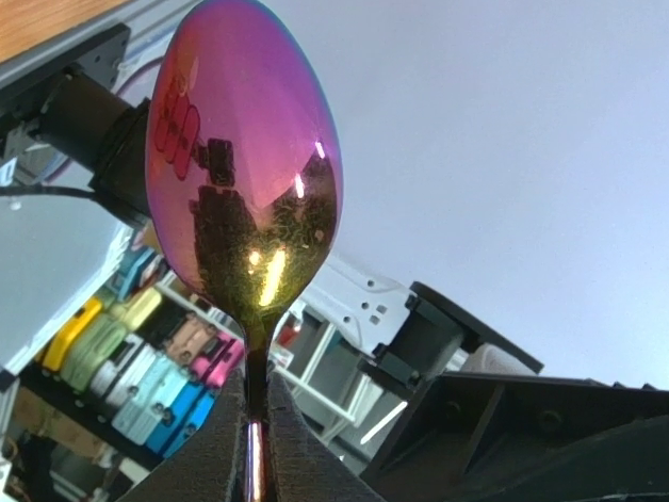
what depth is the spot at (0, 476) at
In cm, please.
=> 100.4 centimetres, roughly.
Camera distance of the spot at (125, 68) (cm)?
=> About 63.8 centimetres.
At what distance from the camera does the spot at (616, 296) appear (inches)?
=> Estimated at 32.1 inches.
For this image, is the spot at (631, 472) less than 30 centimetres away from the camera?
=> yes
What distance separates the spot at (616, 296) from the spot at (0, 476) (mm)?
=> Close to 900 millimetres.
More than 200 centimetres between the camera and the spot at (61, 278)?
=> no
